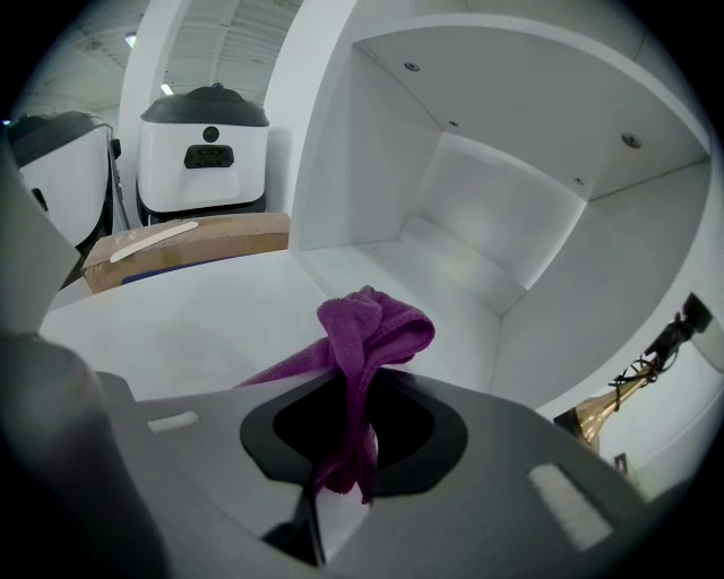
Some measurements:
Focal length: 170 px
[request] distance camera the cloth near (368, 331)
I need it in mm. Just the number.
[reply] 98
[request] From where this photo was taken, how far away is pixel (311, 172)? I need it in mm. Just the number.
[reply] 149
[request] I'm trying to tell which is farther from the camera, pixel (441, 295) or pixel (274, 134).
[reply] pixel (274, 134)
[request] Would you say pixel (401, 126) lies more than 96 millimetres from where the camera is? Yes or no?
[reply] yes
[request] I need the actual distance from the cloth near (368, 331) to pixel (500, 283), not the on-screen one. I need it in mm. Just the number.
[reply] 265
[request] How far is pixel (491, 191) from me, looking through this camera? I need it in mm. Just the number.
[reply] 220
[request] closer one? pixel (500, 283) / pixel (406, 381)
[reply] pixel (406, 381)
